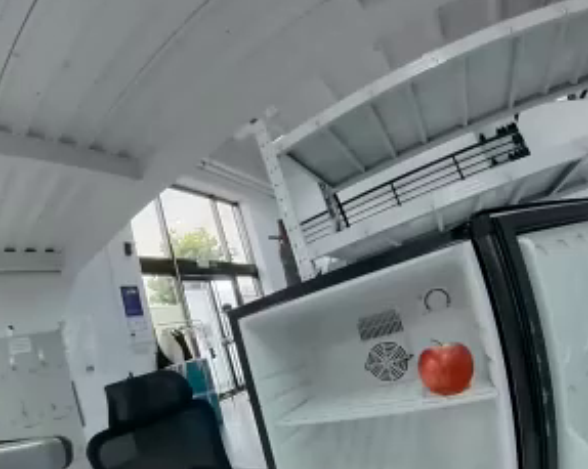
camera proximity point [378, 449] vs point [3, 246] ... point [378, 449]
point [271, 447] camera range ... 0.44m
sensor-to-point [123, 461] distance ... 0.66m
